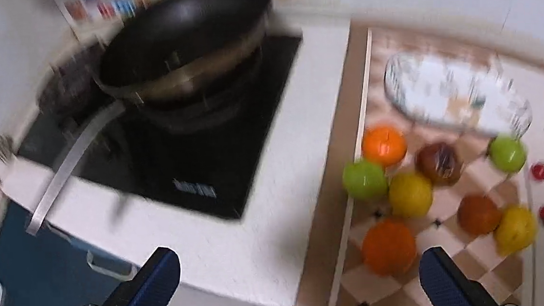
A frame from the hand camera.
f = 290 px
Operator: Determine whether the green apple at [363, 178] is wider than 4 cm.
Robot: Yes
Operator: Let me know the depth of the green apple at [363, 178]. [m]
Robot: Approx. 0.342 m
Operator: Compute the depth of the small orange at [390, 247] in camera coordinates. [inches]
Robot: Approx. 11.8 in
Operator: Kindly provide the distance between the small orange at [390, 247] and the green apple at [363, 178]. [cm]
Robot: Approx. 8.8 cm
